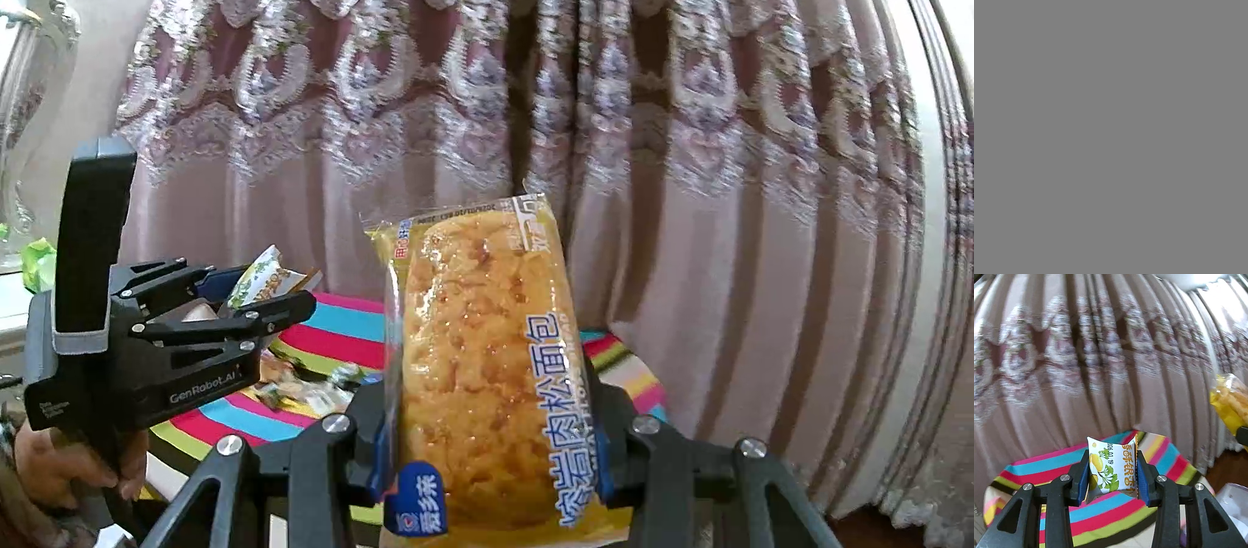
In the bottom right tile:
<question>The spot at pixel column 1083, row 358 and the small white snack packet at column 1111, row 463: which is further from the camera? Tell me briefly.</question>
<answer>the spot at pixel column 1083, row 358</answer>
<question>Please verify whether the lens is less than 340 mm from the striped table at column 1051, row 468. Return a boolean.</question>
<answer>false</answer>
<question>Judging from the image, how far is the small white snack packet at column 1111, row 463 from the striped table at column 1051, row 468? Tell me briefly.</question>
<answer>Roughly 671 mm in a straight line.</answer>
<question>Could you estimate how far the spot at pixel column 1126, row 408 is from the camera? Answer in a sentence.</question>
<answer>The camera is 724 mm from the spot at pixel column 1126, row 408.</answer>
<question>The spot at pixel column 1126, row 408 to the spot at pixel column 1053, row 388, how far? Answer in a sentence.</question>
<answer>They're about 408 mm apart.</answer>
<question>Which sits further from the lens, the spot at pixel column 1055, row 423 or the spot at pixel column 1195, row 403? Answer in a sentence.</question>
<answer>I think the spot at pixel column 1195, row 403.</answer>
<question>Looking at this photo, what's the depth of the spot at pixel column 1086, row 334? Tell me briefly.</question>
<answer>Maybe 606 mm.</answer>
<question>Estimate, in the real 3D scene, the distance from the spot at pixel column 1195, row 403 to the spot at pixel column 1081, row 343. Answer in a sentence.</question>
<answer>My estimate is 912 mm.</answer>
